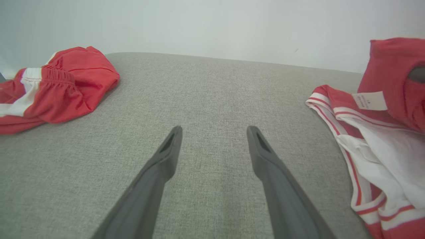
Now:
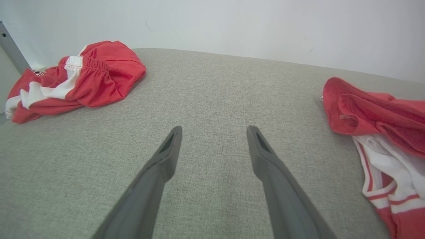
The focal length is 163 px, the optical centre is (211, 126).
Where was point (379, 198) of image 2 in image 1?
[368, 213]
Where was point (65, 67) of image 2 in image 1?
[21, 80]
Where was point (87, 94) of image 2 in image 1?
[49, 109]
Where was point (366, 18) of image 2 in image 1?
[348, 17]
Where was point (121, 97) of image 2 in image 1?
[89, 110]
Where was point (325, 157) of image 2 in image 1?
[311, 168]
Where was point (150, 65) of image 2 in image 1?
[125, 71]
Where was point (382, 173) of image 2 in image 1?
[370, 184]
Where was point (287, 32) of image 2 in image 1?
[271, 33]
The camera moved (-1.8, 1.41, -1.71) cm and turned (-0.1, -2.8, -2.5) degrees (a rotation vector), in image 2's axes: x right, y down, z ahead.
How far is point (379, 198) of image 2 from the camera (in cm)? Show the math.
In image 1: (368, 213)
Lens distortion: too large to triangulate
Estimated depth: about 14.8 cm
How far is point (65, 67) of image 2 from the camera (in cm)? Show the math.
In image 1: (21, 80)
Lens distortion: too large to triangulate
Estimated depth: about 19.7 cm
